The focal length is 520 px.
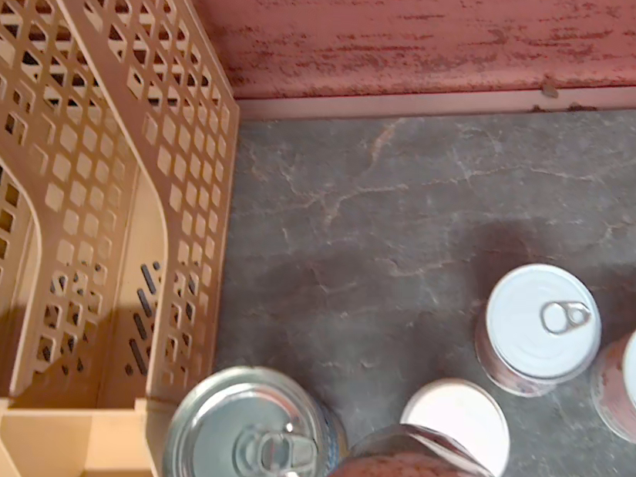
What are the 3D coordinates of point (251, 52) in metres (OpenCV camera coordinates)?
(-0.050, -0.144, 0.474)

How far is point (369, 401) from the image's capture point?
37.9 centimetres

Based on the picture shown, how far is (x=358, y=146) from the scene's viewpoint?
463mm

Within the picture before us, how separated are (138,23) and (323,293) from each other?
205mm

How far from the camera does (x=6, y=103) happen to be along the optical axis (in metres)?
0.345

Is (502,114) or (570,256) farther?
(502,114)

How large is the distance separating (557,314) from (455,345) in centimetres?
8.7

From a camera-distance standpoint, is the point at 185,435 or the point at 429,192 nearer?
the point at 185,435

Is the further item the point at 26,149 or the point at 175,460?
the point at 26,149

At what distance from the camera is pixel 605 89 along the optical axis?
18.00 inches

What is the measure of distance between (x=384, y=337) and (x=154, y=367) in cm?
16.3

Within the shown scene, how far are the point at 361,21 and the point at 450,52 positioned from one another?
8.1 centimetres

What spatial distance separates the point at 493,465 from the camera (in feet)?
0.926

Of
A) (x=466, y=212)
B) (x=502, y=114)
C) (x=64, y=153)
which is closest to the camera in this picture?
(x=64, y=153)

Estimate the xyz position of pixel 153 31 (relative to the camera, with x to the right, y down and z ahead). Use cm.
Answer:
(-9.3, -11.4, 34.9)

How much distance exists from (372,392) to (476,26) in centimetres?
28.6

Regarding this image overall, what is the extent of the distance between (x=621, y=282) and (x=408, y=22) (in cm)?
25.8

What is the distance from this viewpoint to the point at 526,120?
44.5 cm

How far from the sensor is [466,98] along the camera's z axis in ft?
1.530

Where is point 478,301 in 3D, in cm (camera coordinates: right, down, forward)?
(12.8, 4.7, 39.3)

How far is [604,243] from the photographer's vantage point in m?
0.392

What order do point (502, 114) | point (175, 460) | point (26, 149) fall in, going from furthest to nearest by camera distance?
point (502, 114), point (26, 149), point (175, 460)

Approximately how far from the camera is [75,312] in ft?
1.293
